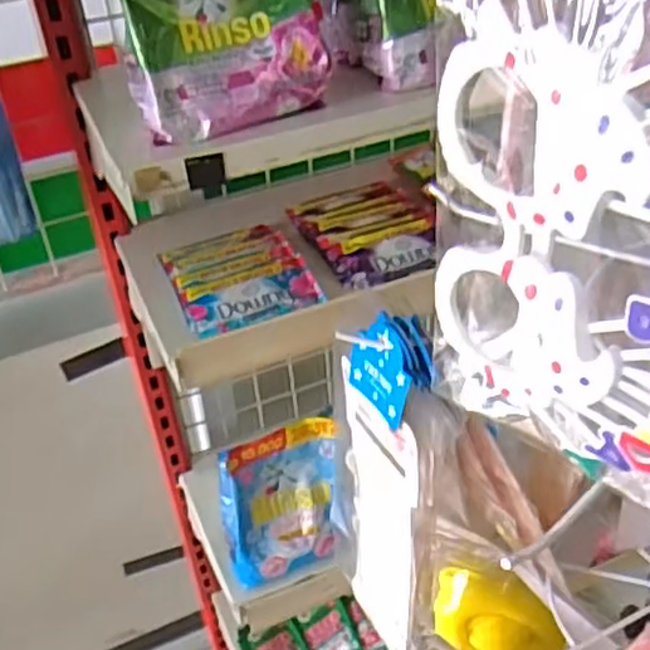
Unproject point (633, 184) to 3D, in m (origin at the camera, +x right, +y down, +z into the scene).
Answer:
(0.081, -0.037, 0.217)

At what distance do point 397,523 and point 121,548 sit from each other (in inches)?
49.97

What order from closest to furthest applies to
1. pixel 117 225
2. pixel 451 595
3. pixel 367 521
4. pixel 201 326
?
pixel 367 521 < pixel 451 595 < pixel 201 326 < pixel 117 225

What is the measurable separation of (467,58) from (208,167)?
0.360 m

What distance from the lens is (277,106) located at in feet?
1.974

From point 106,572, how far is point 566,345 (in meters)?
1.490

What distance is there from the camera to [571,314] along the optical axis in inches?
10.06

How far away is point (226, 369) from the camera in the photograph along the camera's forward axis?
69.2 centimetres

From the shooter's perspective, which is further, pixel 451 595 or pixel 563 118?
pixel 451 595

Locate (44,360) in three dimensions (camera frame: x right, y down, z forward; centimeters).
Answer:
(-49.5, 6.2, 142.2)

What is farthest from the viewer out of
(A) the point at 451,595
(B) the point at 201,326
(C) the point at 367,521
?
(B) the point at 201,326

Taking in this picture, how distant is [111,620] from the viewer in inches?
61.97

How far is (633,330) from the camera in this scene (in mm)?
247

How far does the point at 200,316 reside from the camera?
0.688 meters

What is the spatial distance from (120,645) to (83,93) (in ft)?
3.961

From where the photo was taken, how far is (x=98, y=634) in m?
1.567

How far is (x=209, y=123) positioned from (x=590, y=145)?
0.419 m

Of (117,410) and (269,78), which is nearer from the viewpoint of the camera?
(269,78)

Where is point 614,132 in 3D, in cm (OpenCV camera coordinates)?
(7.5, -5.0, 21.3)

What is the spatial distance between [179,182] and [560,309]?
15.00 inches

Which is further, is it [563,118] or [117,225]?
[117,225]

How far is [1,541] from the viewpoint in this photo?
1.498 metres

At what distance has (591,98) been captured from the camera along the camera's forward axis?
21.4cm
